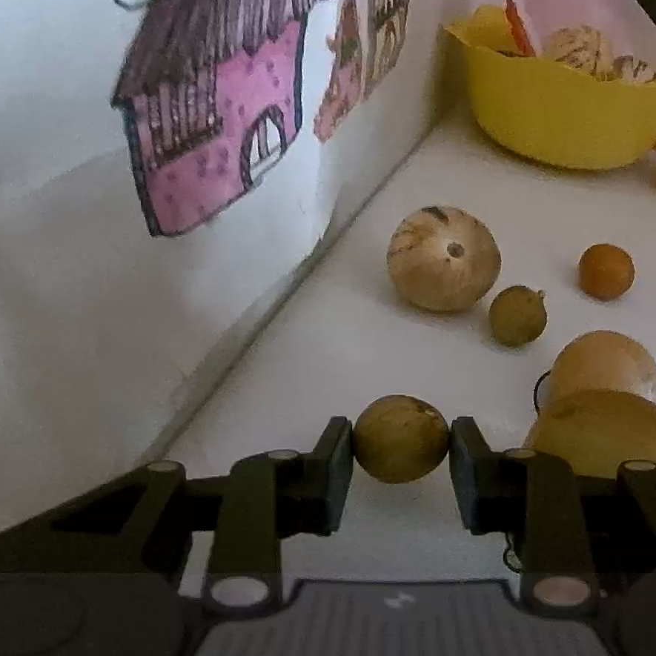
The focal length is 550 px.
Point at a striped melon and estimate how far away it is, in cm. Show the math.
Position in the image: (445, 257)
Endpoints: (385, 260), (501, 260)
Size in pixels = 501 − 385 = 116 px
True size ≈ 5.3 cm
Depth = focal length × true size / size in pixels = 550 × 5.3 / 116 = 25.1 cm
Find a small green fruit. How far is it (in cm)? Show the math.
Position in the image: (515, 316)
Endpoints: (513, 285), (520, 347)
Size in pixels = √((520 − 513)² + (347 − 285)²) = 62 px
True size ≈ 2.8 cm
Depth = focal length × true size / size in pixels = 550 × 2.8 / 62 = 24.8 cm
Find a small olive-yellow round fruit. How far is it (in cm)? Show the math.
Position in the image: (399, 429)
Endpoints: (401, 394), (401, 483)
Size in pixels = 483 − 394 = 89 px
True size ≈ 2.4 cm
Depth = focal length × true size / size in pixels = 550 × 2.4 / 89 = 14.8 cm
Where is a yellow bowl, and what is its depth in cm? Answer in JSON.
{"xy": [568, 116], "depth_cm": 36.9}
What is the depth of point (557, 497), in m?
0.085
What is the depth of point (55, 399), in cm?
10.4
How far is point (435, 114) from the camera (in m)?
0.449
